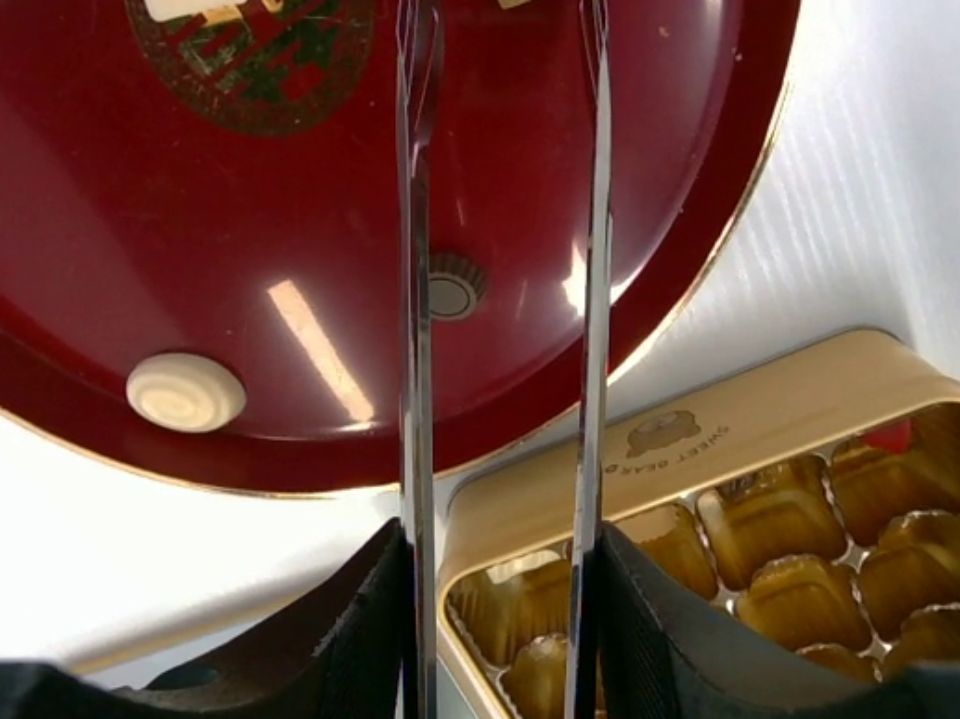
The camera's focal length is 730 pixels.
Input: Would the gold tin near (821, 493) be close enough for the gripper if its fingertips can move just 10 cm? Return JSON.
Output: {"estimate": false}
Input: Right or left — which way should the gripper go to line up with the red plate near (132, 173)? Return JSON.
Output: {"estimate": "left"}
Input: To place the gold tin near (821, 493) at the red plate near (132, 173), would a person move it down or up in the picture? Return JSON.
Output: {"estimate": "up"}
